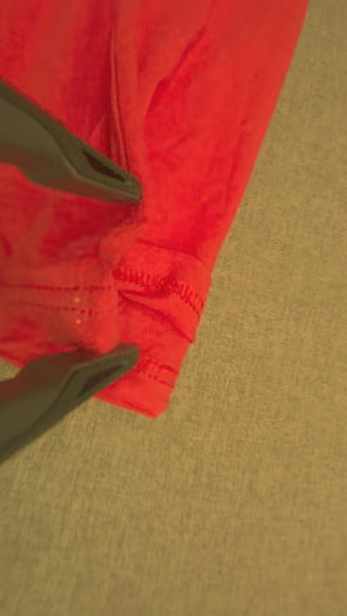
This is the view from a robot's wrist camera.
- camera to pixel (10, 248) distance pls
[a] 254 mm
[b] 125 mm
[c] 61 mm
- [b] 125 mm
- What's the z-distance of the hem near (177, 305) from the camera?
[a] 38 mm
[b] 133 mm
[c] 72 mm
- [b] 133 mm
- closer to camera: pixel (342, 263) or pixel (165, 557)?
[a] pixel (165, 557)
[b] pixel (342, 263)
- [a] pixel (165, 557)
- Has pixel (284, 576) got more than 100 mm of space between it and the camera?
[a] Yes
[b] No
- [a] Yes
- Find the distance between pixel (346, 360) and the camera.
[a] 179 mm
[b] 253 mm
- [a] 179 mm
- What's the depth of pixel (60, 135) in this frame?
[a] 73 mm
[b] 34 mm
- [a] 73 mm
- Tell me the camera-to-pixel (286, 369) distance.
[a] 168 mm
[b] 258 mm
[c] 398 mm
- [a] 168 mm
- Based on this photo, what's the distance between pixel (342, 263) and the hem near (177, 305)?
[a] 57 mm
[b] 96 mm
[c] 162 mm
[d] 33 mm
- [b] 96 mm
